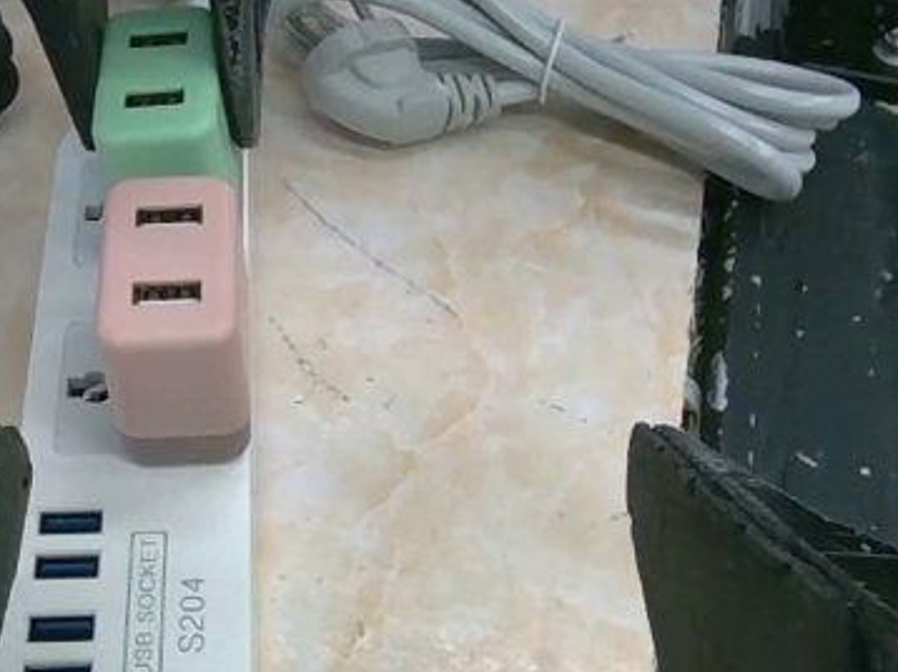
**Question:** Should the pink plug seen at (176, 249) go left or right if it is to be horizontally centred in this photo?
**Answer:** right

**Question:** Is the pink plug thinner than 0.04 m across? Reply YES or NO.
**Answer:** YES

